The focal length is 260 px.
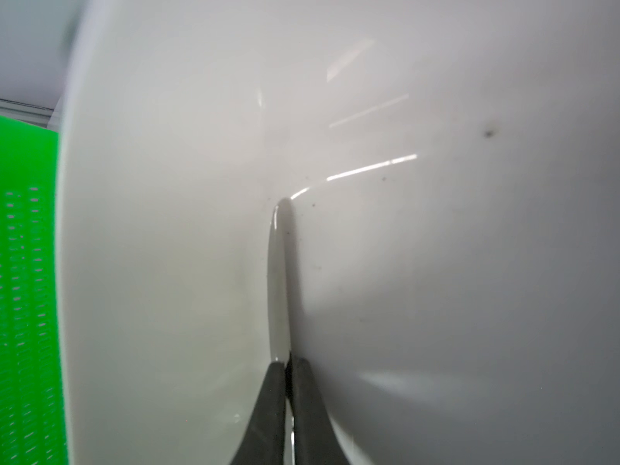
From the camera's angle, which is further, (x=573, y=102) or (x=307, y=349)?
(x=307, y=349)

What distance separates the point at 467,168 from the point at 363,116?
2.5cm

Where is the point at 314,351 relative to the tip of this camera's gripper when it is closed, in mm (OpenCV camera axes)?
(11, -6, 6)

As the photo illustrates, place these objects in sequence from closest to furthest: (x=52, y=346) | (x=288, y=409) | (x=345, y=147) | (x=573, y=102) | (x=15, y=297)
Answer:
(x=573, y=102) → (x=345, y=147) → (x=288, y=409) → (x=15, y=297) → (x=52, y=346)

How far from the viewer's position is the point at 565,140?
0.163 ft

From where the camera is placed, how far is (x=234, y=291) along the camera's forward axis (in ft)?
0.395

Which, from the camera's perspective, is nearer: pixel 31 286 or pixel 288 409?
pixel 288 409

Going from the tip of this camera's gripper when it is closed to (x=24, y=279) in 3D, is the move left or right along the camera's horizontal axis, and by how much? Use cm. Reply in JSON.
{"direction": "left", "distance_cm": 20.3}

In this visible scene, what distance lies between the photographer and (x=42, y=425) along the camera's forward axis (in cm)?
20.2

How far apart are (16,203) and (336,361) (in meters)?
0.236

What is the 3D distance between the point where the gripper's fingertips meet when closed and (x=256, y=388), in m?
0.043

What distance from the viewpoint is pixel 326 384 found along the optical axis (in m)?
0.098

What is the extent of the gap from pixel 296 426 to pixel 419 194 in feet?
0.209

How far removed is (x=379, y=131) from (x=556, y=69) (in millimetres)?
30

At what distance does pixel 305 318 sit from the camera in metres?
0.103

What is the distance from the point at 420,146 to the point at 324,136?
0.024m

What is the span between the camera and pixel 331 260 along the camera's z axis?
91mm

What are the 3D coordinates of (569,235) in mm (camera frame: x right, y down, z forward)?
(47, 0, 52)

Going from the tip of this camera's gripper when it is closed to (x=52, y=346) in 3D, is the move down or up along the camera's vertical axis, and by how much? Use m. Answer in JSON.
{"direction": "down", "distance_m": 0.041}

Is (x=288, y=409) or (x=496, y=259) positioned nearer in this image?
(x=496, y=259)

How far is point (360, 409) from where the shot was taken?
91mm

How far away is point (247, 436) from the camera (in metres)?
0.062

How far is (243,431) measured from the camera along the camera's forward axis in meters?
0.129

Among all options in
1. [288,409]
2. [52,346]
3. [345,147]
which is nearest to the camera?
[345,147]

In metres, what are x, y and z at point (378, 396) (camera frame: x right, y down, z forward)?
(0.021, 0.049, 0.088)

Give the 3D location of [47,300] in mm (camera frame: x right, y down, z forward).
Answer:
(-210, 51, 191)

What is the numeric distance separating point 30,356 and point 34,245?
0.273 ft
